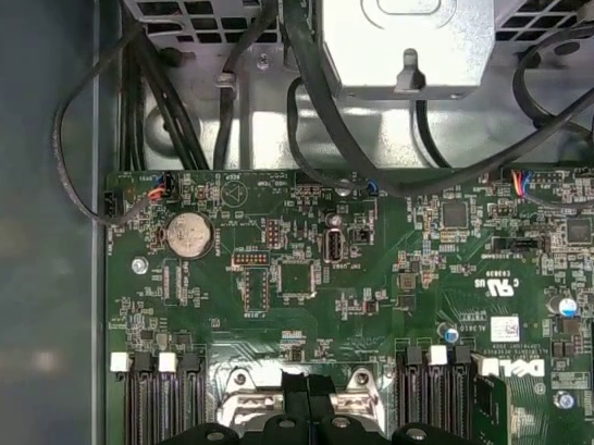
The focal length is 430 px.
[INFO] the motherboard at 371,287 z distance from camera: 8 in
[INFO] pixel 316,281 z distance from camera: 8 in
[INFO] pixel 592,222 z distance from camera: 8 in
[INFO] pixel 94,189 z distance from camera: 8 in
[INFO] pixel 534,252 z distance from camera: 8 in
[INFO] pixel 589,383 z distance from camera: 8 in
